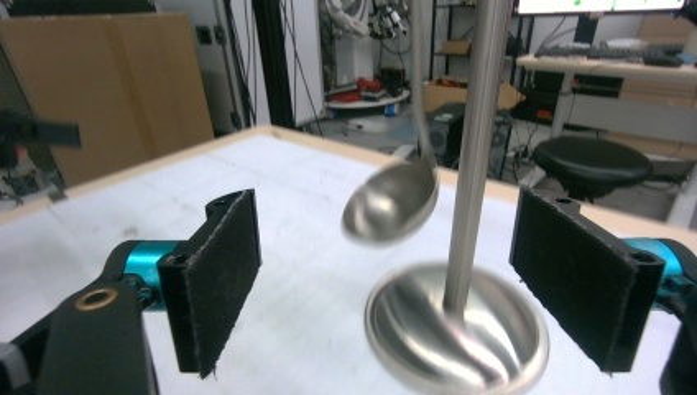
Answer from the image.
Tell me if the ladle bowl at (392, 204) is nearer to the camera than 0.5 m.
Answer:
Yes.
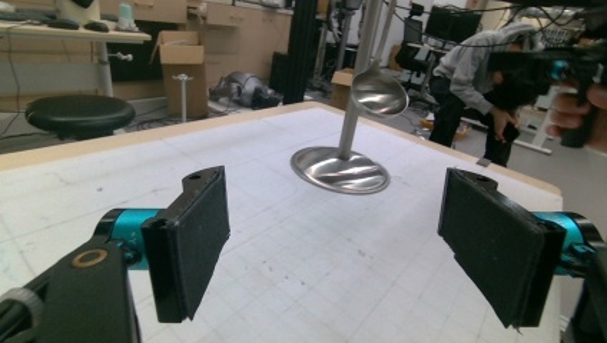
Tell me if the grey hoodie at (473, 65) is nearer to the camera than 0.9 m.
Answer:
No.
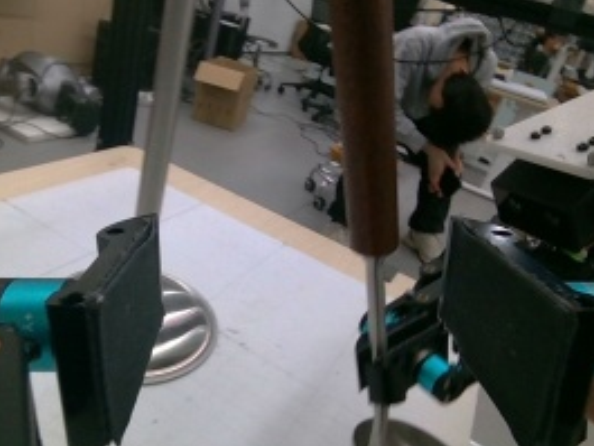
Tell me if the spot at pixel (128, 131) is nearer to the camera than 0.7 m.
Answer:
No.
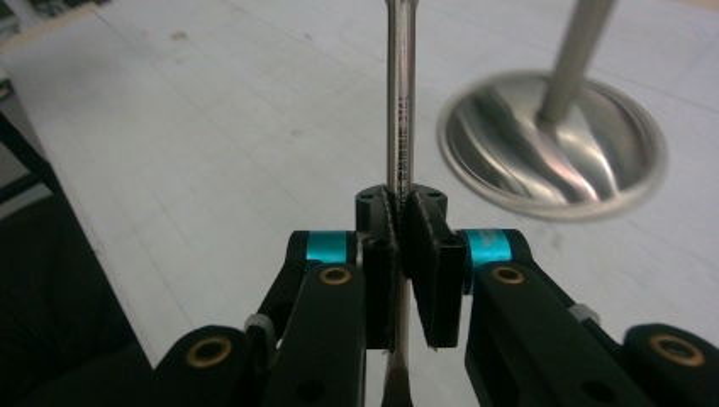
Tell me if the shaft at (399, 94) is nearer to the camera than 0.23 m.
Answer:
Yes.
